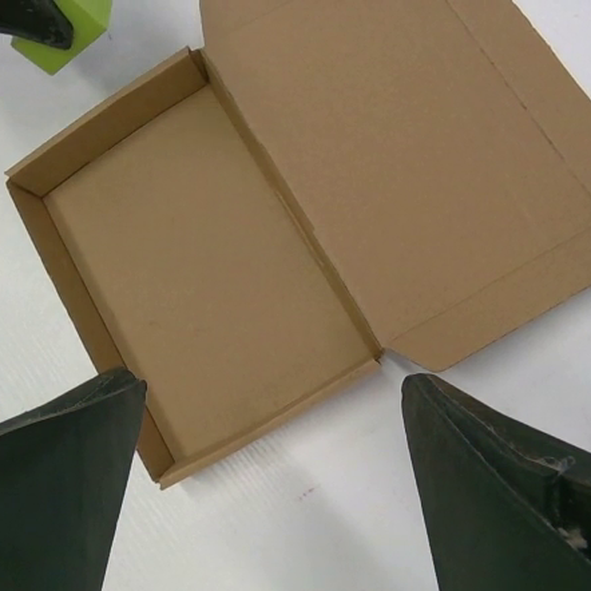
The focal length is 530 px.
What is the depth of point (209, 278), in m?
0.306
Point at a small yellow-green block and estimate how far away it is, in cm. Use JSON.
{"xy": [84, 20], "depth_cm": 25.8}
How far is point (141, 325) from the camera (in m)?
0.311
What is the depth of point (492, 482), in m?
0.089
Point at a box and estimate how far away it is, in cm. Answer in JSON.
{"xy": [352, 181], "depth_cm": 26.9}
